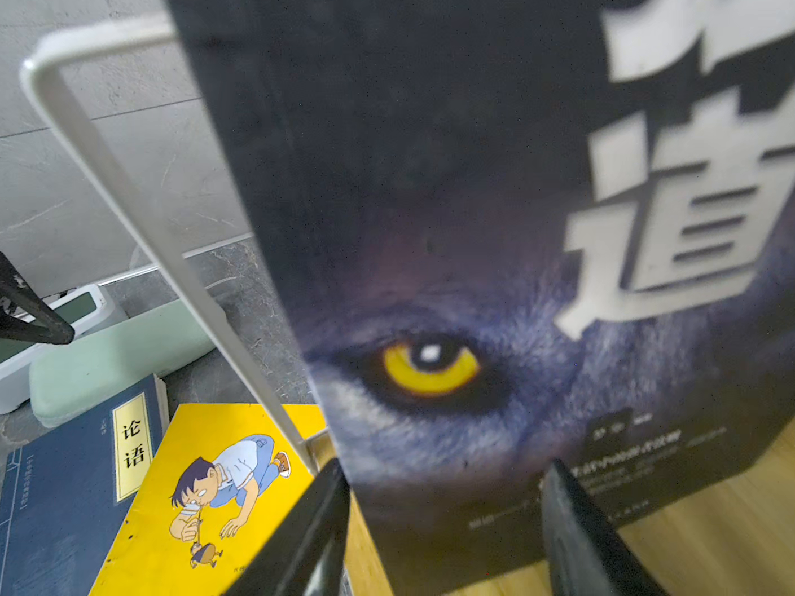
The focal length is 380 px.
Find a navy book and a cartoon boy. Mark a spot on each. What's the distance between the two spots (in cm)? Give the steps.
Navy book: pixel (72, 479), depth ~ 34.0 cm
Cartoon boy: pixel (241, 472), depth ~ 33.6 cm
Offset across the image ~ 15.5 cm
Depth offset = 34.0 - 33.6 = 0.4 cm
Distance = sqrt(offset across the image**2 + depth offset**2) = sqrt(15.5**2 + 0.4**2) = 15.5 cm
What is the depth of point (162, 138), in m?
0.534
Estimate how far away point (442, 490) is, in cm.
9.5
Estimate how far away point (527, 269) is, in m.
0.066
